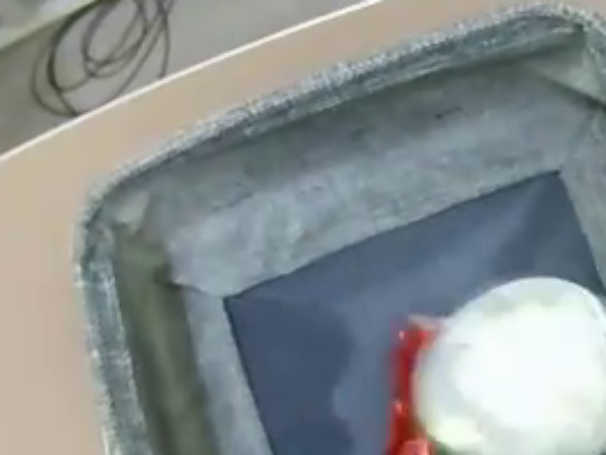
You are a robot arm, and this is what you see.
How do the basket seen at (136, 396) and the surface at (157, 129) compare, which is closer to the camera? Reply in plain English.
The basket seen at (136, 396) is closer to the camera.
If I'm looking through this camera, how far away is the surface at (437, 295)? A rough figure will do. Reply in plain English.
Its depth is about 354 mm.
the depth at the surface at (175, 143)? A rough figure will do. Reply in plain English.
323 mm, roughly.
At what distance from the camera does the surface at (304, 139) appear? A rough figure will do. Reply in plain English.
The depth is 341 mm.
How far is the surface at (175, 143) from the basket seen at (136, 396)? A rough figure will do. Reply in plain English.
Looks like 98 mm.
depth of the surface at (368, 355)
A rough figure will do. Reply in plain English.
357 mm, roughly.
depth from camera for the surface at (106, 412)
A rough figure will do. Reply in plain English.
About 302 mm.
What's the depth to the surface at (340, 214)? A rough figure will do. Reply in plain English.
Somewhere near 373 mm.
